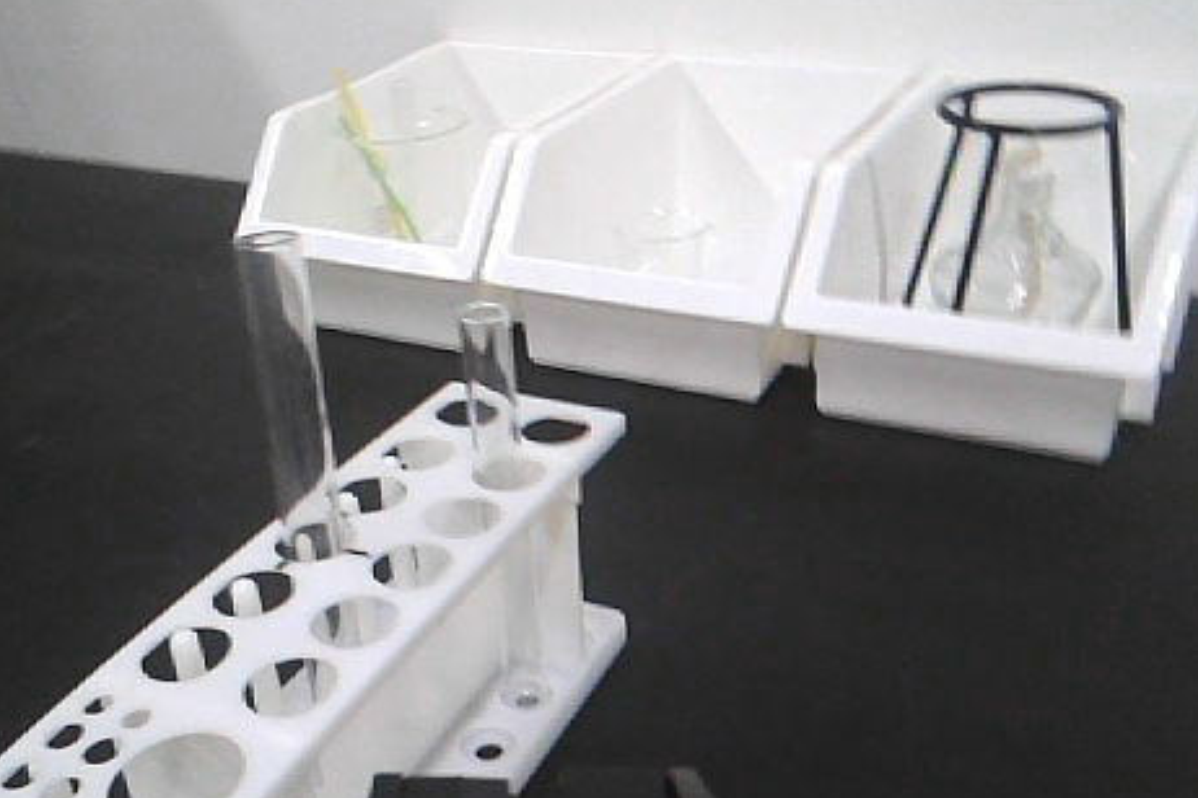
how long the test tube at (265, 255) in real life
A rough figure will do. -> 0.09 m.
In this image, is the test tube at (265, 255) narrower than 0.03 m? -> Yep.
